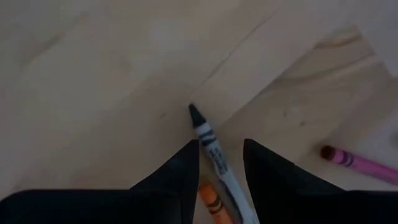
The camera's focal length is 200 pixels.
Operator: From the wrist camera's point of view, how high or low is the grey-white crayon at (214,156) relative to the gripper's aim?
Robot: Down by 4 millimeters.
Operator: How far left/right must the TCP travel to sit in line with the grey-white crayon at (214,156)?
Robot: Left by 3 millimeters.
